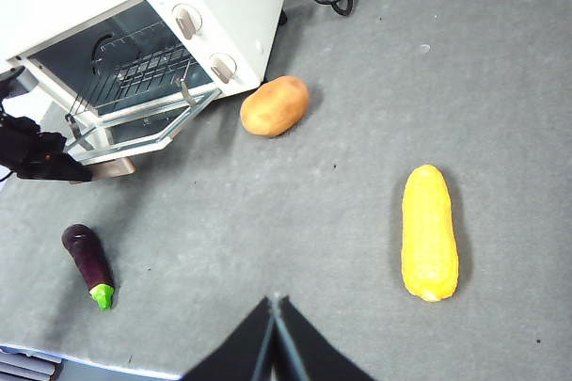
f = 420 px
The approach depth from the fingertips to the potato located at (278,103) is about 42.3 cm.
In the camera picture, the jaws need to travel toward the potato located at (278,103) by going up.
